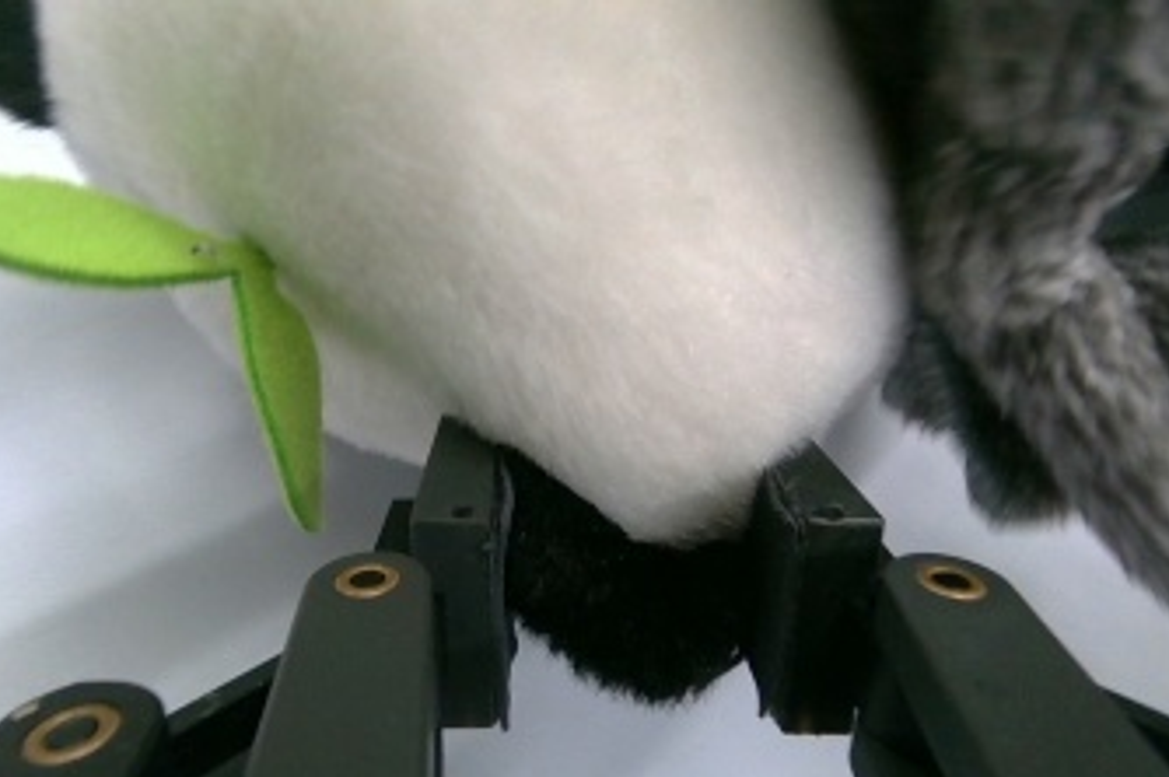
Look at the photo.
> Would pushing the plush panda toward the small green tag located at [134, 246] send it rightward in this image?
no
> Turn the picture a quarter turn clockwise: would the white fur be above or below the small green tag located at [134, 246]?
below
